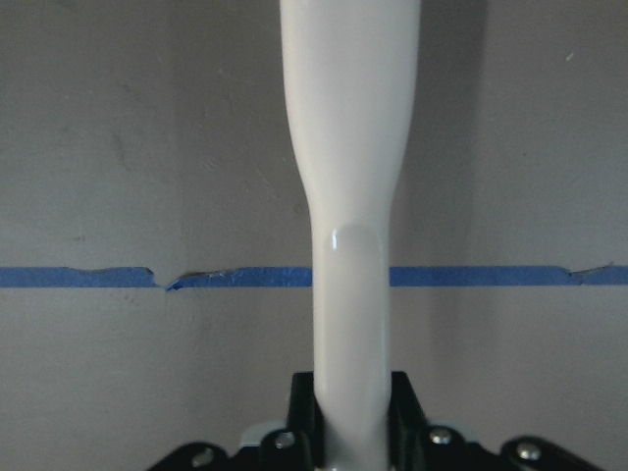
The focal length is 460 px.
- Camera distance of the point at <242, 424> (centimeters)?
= 23.3
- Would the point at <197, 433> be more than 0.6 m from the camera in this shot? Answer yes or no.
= no
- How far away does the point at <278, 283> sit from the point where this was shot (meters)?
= 0.210
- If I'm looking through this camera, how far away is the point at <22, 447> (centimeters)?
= 23.5
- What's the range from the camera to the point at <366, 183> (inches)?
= 5.4
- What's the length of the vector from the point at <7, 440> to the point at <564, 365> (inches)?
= 11.3
